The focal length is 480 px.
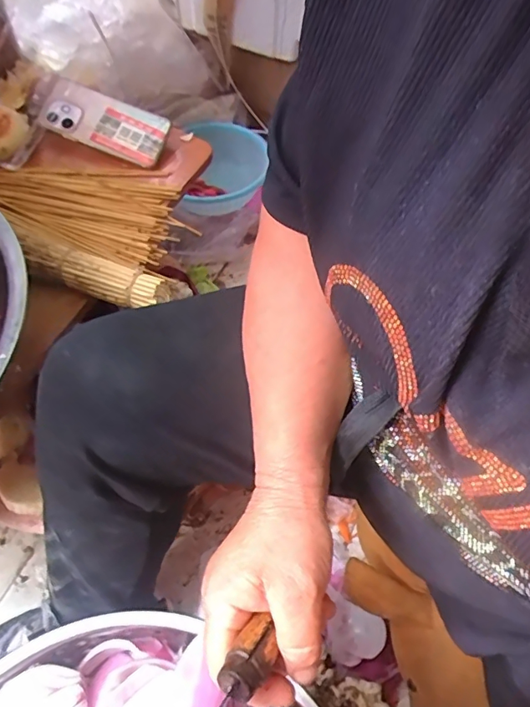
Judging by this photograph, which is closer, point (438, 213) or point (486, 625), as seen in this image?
point (438, 213)

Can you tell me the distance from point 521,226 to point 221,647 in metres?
0.26

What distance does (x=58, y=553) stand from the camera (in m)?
0.45

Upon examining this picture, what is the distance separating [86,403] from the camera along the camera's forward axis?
0.32 m

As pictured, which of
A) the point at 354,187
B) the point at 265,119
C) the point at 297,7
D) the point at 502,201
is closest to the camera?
the point at 502,201

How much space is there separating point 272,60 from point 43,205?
593mm

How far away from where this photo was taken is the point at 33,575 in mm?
670

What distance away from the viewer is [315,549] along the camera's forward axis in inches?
10.74

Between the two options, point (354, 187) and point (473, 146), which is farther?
point (354, 187)

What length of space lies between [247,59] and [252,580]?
100.0 centimetres

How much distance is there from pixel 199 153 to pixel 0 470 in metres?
0.51

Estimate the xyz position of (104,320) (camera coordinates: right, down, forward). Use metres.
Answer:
(-0.123, -0.025, 0.366)

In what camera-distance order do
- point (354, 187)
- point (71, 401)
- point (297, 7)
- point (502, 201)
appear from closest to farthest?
point (502, 201) < point (354, 187) < point (71, 401) < point (297, 7)

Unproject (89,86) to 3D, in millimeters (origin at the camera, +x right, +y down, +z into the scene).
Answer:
(-265, -402, 715)

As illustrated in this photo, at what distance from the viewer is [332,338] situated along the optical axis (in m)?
0.32

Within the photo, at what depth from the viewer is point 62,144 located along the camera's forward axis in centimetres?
69.1

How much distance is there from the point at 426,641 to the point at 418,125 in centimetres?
47.7

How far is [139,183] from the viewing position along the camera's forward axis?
667mm

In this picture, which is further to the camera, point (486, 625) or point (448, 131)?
point (486, 625)

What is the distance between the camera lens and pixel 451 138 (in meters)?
0.19

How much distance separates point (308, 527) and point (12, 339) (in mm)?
290

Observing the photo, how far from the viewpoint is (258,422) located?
324 mm

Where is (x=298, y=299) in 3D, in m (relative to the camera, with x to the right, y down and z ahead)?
(0.023, -0.037, 0.326)
